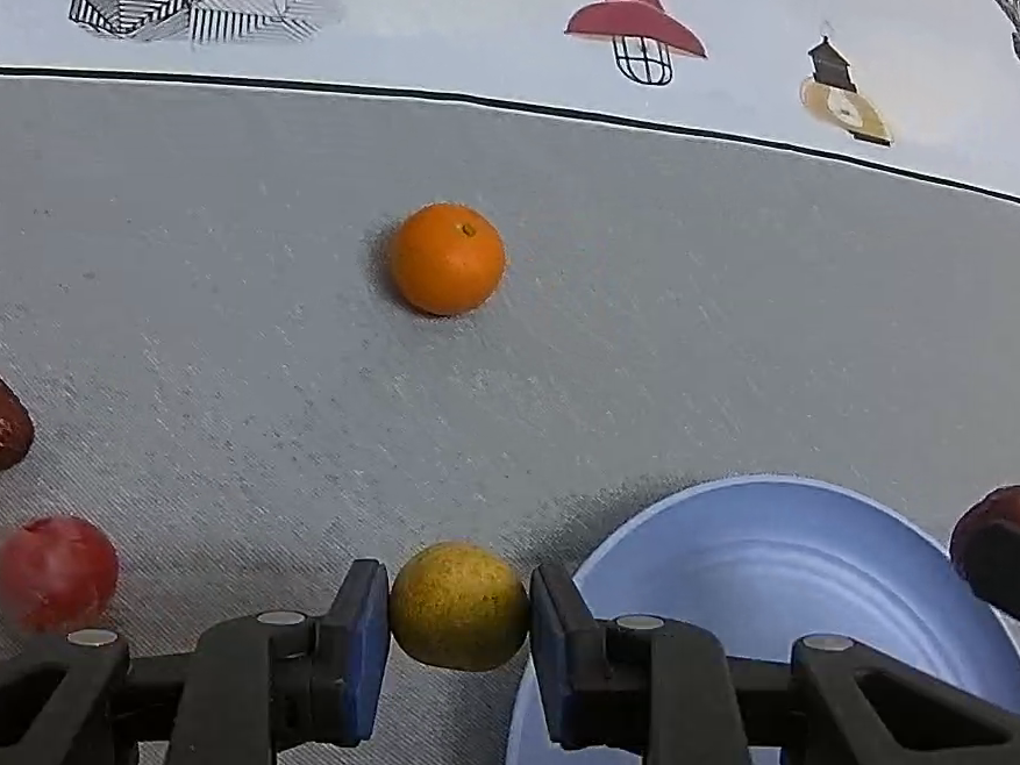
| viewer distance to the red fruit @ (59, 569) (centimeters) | 19 |
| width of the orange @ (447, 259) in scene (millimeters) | 39 |
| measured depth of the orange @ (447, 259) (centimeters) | 29 |
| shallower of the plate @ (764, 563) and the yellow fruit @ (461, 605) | yellow fruit |
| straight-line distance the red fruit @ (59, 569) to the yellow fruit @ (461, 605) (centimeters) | 11 |
